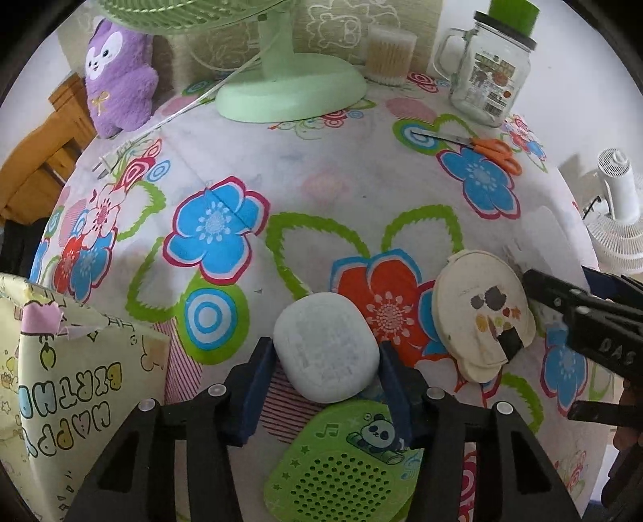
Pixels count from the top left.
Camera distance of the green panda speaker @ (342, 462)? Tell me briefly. Depth: 97 millimeters.
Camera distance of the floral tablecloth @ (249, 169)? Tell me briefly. Depth: 169 millimeters.
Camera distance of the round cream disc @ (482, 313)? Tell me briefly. Depth: 122 millimeters.
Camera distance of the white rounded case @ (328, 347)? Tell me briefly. Depth: 104 millimeters.
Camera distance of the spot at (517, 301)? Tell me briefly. Depth: 124 millimeters.
